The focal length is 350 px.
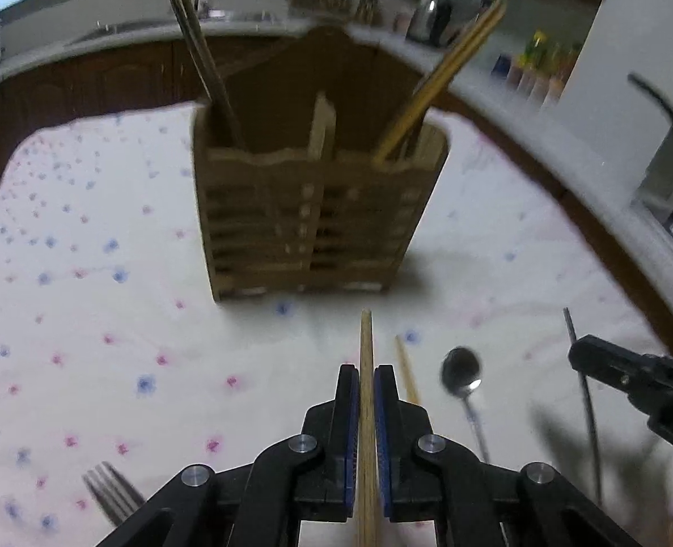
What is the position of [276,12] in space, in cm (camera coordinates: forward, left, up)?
(126.4, 30.7, 120.2)

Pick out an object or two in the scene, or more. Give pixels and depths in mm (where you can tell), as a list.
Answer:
- wooden chopstick (367, 347)
- fork (112, 492): 146 mm
- wooden utensil holder (316, 205)
- metal spoon (462, 372): 245 mm
- floral-clothed tabletop (78, 296): 231 mm

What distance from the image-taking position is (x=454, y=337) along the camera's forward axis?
0.27m

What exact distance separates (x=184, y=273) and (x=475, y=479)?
260 millimetres

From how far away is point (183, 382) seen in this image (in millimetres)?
206

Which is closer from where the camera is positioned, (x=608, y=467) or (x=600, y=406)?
(x=608, y=467)

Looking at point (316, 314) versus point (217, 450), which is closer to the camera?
point (217, 450)

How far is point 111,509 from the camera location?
0.14 metres

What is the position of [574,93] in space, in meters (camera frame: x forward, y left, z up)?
(0.704, -0.639, 0.511)

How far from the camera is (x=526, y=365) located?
0.26m

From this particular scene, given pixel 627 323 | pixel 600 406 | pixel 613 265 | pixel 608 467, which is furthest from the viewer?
pixel 613 265

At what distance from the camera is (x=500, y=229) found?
38.2cm

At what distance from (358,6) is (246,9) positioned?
1.675 feet

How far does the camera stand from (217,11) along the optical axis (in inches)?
45.75

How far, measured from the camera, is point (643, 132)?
53.0 centimetres

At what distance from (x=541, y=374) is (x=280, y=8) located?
1.72 m

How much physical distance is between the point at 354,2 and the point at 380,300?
156.3 centimetres

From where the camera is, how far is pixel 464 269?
0.32m
